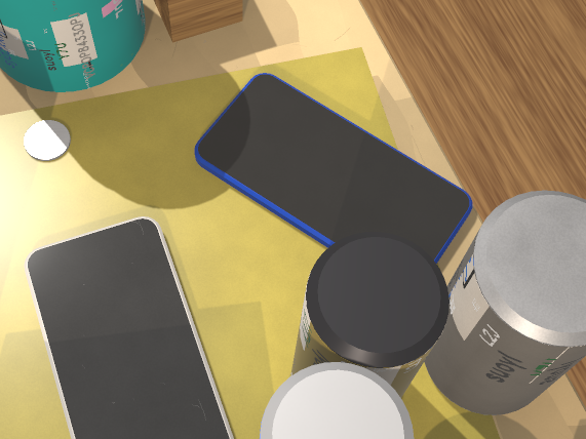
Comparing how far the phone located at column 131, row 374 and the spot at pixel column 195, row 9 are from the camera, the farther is the spot at pixel column 195, row 9.
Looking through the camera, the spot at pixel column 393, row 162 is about 50.0 cm away.
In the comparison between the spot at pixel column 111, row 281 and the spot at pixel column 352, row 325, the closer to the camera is the spot at pixel column 352, row 325.
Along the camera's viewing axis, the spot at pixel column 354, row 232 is 48.1 cm out.
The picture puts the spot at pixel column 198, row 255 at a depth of 48.0 cm.
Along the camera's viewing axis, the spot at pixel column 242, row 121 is 50.6 cm out.
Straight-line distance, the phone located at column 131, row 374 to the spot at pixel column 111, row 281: 5.0 cm.
